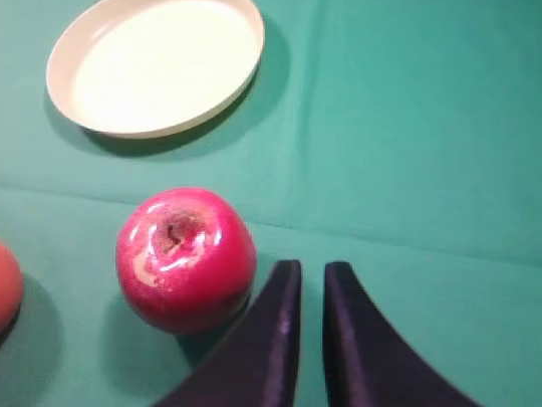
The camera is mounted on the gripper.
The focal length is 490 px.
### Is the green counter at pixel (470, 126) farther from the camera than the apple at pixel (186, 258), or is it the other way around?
The green counter sits farther back.

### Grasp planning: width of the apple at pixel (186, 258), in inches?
Around 2.8 inches across.

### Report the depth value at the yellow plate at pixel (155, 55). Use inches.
Close to 17.5 inches.

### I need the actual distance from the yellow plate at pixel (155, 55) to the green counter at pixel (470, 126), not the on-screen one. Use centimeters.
I get 27.6 centimeters.

